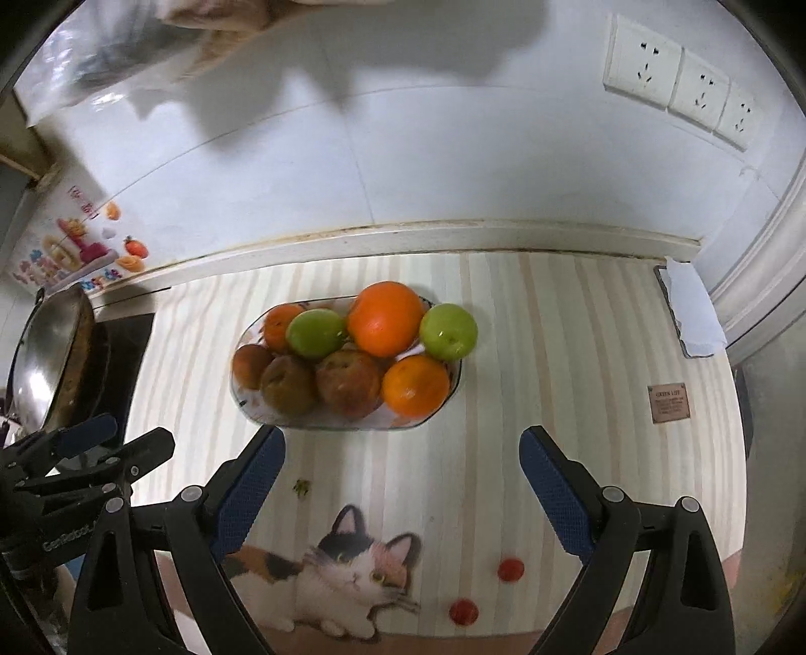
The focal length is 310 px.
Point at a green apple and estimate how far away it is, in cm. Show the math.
Pixel: (449, 330)
Endpoints: (419, 332), (477, 332)
Size in pixels = 477 - 419 = 58 px
Actual size ≈ 5.4 cm
Depth = focal length × actual size / size in pixels = 310 × 5.4 / 58 = 28.9 cm
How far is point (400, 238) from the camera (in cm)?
40.0
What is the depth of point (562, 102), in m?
0.21
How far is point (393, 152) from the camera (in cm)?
29.1
